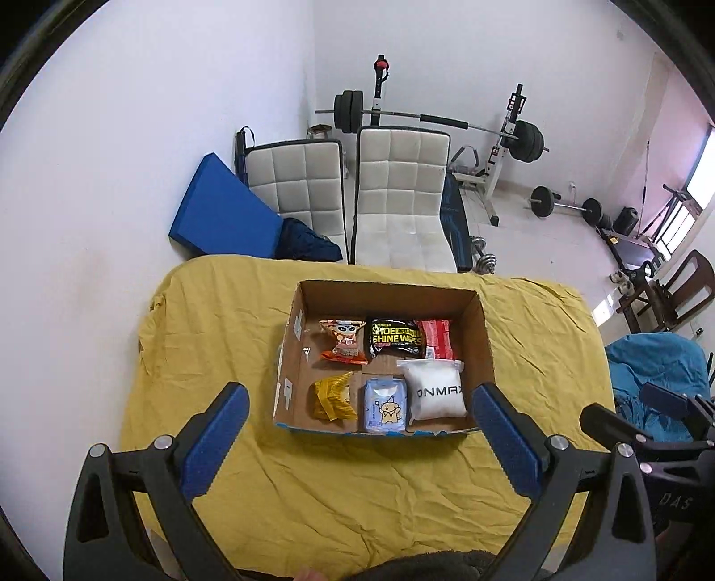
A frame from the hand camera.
Query: Which lies at a shorter distance from the camera: the spot at (x=494, y=427) or the open cardboard box? Reply in plain English.
Result: I'd say the spot at (x=494, y=427).
Query: Point to a red pack, then give the depth in metres.
Result: (x=437, y=338), 0.506 m
Query: Estimate how far from the lens the spot at (x=252, y=506) is. Reply in plain English.
Result: 0.349 m or so.
Query: Find a yellow bag. Give the pixel, then the depth in metres.
Result: (x=333, y=397), 0.420 m
